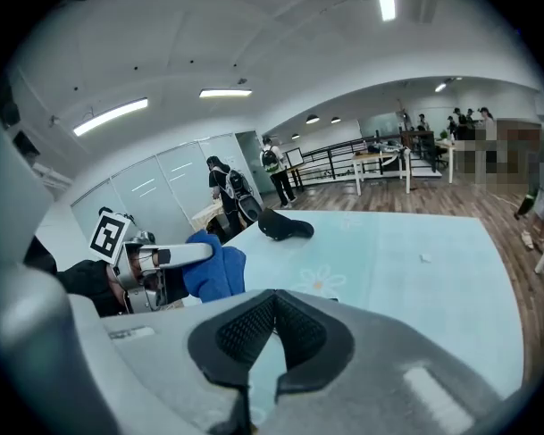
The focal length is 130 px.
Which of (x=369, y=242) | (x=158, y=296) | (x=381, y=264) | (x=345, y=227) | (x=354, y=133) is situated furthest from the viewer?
(x=354, y=133)

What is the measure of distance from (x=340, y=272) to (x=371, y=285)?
0.300 ft

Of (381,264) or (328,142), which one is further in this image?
(328,142)

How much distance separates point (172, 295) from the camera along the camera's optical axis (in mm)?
180

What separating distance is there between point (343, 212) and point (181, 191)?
330.2 cm

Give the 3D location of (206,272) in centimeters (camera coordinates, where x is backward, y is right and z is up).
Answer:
(-17.4, -9.4, -7.8)

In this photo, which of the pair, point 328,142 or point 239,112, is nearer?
point 239,112

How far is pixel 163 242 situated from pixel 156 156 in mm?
1910

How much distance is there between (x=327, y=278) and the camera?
0.346m

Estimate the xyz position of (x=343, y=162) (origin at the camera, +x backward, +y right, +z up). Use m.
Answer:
(-3.886, 2.286, 1.806)

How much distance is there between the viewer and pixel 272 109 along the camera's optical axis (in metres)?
3.435

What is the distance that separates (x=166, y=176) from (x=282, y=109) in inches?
136.68

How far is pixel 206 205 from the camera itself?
317.7 centimetres

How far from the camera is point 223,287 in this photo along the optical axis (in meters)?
0.171

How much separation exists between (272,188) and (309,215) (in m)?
4.316

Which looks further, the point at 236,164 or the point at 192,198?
the point at 236,164

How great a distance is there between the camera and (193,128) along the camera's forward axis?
281.9 centimetres

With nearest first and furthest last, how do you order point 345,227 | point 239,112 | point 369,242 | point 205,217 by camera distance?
point 369,242
point 345,227
point 205,217
point 239,112

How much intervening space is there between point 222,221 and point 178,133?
2418 mm

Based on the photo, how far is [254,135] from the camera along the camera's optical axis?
4.076 metres

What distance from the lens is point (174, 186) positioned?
2667 mm

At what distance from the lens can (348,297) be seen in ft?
0.879

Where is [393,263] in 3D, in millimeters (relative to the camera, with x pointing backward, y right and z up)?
(-284, 337, -126)
